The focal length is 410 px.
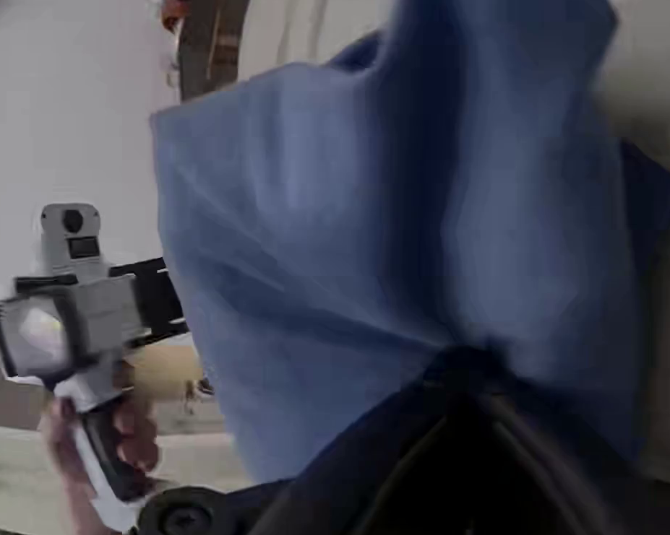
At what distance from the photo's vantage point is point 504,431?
0.073m

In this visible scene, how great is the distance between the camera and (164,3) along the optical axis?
1499 millimetres

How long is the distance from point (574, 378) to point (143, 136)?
2557 millimetres

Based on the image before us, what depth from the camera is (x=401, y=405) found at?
3.40 inches

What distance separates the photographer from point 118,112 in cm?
212.9

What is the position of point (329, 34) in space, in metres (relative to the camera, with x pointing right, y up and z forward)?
(-0.012, 0.165, 0.268)

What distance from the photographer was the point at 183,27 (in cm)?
142.2

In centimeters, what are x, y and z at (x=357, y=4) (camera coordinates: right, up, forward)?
(0.5, 16.0, 22.1)

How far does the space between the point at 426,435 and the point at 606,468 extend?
0.113 ft

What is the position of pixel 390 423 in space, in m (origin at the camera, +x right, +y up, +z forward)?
(0.010, -0.032, 0.082)

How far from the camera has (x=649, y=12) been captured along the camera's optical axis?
56 mm

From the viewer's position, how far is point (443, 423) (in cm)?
8.0

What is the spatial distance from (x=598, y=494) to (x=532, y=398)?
0.104ft

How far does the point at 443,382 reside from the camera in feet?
0.305

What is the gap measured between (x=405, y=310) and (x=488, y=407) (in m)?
0.037

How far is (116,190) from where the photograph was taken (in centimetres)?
224.3

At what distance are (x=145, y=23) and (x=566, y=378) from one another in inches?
103.22

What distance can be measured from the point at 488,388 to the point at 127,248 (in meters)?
2.599
